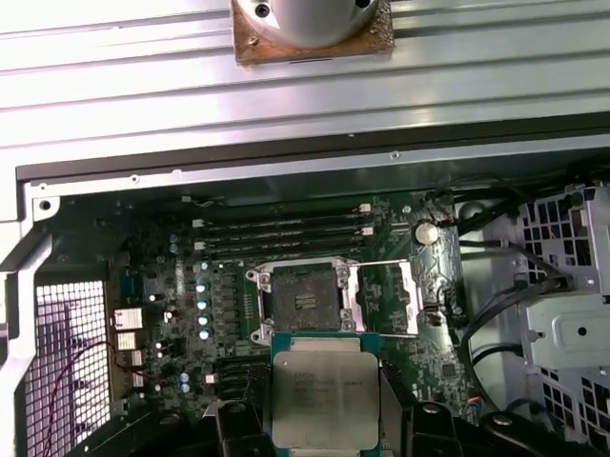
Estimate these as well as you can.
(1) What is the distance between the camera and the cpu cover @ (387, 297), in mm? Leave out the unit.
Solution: 339
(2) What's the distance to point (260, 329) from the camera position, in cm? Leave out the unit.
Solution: 33.7
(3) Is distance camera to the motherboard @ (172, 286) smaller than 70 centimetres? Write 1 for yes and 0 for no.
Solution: 1
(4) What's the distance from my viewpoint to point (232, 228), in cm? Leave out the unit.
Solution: 34.4
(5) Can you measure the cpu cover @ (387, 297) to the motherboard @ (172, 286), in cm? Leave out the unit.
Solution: 19.4
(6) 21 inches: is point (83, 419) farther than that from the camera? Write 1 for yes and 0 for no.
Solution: 0
